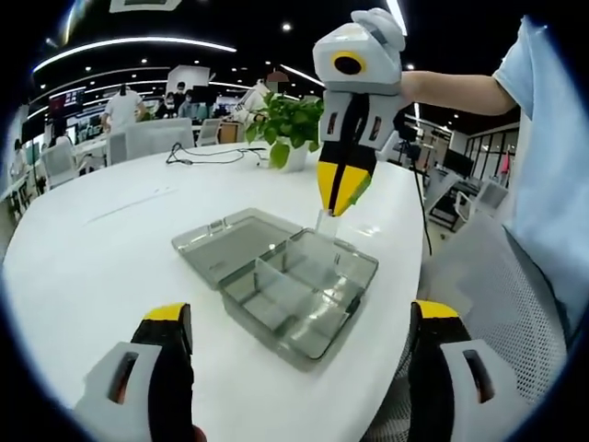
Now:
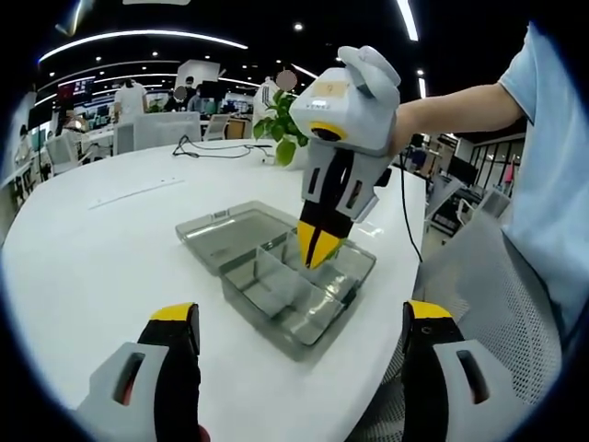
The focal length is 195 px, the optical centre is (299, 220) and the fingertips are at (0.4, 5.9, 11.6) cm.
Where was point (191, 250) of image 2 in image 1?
[189, 263]
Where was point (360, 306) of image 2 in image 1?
[364, 312]
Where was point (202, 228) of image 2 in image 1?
[198, 240]
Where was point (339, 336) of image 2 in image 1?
[344, 345]
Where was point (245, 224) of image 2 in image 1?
[242, 233]
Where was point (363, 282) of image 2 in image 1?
[366, 288]
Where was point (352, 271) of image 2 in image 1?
[355, 276]
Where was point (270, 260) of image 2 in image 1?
[269, 270]
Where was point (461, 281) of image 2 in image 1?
[465, 279]
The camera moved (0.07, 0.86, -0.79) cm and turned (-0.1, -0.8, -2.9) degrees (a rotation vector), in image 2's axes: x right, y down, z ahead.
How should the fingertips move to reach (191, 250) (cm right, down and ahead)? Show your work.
In image 1: (189, 263)
Lens distortion: too large to triangulate
Depth by eye ≈ 20.7 cm
Right of the camera ≈ -13.0 cm
Down from the camera ≈ 3.6 cm
From the fingertips = (right, down, depth) - fingertips = (-13.0, 3.6, 20.7) - (0.4, 5.9, 11.6) = (-13.4, -2.3, 9.1) cm
Between the fingers? no
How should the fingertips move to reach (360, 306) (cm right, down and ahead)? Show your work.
In image 1: (364, 312)
Lens distortion: too large to triangulate
Depth by eye ≈ 22.1 cm
Right of the camera ≈ 7.7 cm
Down from the camera ≈ 10.9 cm
From the fingertips = (right, down, depth) - fingertips = (7.7, 10.9, 22.1) - (0.4, 5.9, 11.6) = (7.3, 5.0, 10.5) cm
Between the fingers? no
